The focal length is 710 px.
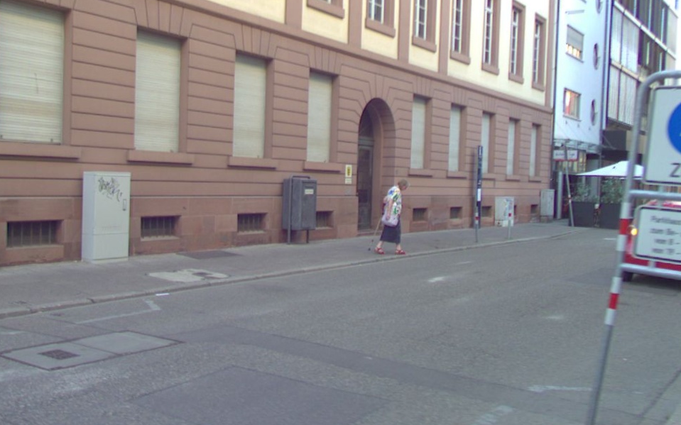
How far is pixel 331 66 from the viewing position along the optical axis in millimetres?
17512

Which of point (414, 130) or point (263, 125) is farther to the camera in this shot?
point (414, 130)

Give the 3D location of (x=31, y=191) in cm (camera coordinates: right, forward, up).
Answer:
(-478, 1046, 31)

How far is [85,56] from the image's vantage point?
36.8 feet

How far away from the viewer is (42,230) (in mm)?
10802

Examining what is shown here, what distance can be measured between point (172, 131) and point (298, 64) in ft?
13.7

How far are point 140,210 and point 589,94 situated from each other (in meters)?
30.8

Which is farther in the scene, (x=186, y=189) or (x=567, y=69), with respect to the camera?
(x=567, y=69)

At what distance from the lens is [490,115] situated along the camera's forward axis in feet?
88.8

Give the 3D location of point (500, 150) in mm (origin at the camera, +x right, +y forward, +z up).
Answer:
(5886, 27539, 2281)

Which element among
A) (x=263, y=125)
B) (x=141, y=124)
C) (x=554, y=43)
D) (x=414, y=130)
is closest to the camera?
(x=141, y=124)

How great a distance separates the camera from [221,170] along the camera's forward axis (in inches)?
559

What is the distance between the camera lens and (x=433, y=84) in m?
22.4

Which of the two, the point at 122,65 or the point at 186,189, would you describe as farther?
the point at 186,189

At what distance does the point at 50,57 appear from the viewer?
10.9 meters

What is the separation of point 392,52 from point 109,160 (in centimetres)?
1066

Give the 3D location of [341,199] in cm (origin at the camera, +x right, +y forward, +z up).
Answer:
(0, 1811, 34)

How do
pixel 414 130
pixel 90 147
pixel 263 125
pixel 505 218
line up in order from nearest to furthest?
pixel 90 147
pixel 263 125
pixel 414 130
pixel 505 218

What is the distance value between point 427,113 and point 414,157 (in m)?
1.47

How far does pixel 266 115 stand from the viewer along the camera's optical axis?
51.4ft

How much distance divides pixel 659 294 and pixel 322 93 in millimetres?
8945

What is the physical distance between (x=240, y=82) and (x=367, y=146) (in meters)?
6.43

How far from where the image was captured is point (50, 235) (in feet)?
35.9
